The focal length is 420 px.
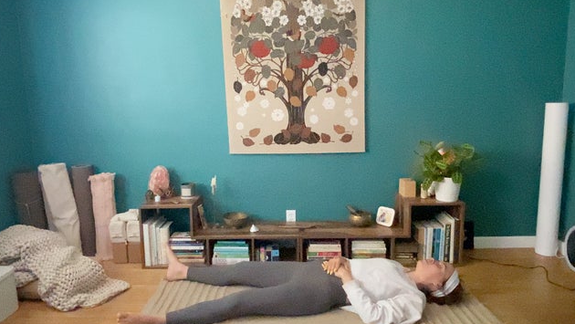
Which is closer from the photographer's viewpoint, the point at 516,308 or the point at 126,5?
the point at 516,308

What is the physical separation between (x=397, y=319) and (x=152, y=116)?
2239mm

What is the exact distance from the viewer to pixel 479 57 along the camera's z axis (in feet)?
10.4

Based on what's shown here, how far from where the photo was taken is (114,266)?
3143 mm

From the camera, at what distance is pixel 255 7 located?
3.08 m

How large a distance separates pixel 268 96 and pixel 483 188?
1.81 m

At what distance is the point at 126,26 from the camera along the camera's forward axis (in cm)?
314

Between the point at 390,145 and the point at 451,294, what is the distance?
120 centimetres

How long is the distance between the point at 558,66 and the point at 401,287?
7.04 ft

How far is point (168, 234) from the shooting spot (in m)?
3.09

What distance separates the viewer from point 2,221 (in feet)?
9.89

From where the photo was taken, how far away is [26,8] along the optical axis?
315cm

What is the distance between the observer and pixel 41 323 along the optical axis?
2359 millimetres

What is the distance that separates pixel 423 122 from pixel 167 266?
2.20 metres

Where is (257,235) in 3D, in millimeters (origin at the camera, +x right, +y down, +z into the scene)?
(-214, 524, 3052)

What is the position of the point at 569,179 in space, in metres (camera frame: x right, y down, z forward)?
(2.08, 0.13, 3.19)

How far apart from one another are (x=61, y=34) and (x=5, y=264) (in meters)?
1.70

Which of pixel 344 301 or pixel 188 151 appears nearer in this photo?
pixel 344 301

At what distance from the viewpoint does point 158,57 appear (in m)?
3.18

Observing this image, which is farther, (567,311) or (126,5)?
(126,5)

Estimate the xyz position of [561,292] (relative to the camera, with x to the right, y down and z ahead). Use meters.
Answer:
(1.69, 0.81, 2.68)
